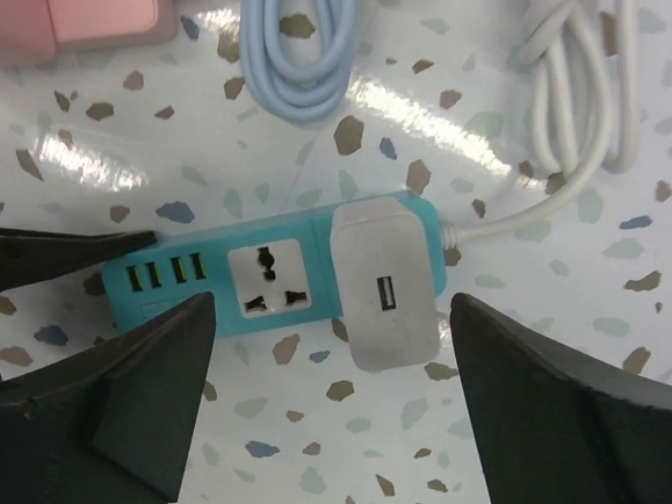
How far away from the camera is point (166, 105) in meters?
0.22

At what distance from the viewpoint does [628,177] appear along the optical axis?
9.04 inches

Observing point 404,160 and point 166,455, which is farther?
point 404,160

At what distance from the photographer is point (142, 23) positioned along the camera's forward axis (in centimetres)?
18.8

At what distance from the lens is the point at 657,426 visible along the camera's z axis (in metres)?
0.05

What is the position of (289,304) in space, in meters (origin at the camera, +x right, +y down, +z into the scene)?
(-0.022, 0.025, 0.215)

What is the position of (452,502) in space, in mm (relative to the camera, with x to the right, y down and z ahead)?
(71, 153, 277)

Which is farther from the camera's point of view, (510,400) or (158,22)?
(158,22)

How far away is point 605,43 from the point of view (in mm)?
215

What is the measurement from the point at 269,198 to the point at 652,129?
194mm

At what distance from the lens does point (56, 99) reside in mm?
222

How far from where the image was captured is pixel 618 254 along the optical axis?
0.786ft

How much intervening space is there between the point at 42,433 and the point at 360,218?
0.355 ft

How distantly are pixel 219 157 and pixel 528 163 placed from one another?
0.509ft

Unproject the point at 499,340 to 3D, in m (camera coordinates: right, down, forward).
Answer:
(0.037, 0.020, 0.104)

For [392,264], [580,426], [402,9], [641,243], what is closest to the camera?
[580,426]

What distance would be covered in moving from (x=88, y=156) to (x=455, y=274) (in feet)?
0.65

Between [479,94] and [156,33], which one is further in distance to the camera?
[479,94]

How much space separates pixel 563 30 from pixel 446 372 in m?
0.18

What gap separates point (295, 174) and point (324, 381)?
4.57 inches

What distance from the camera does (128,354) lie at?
0.09 metres

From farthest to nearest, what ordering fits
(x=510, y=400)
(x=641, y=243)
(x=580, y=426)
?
1. (x=641, y=243)
2. (x=510, y=400)
3. (x=580, y=426)

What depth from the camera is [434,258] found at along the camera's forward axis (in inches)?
8.21
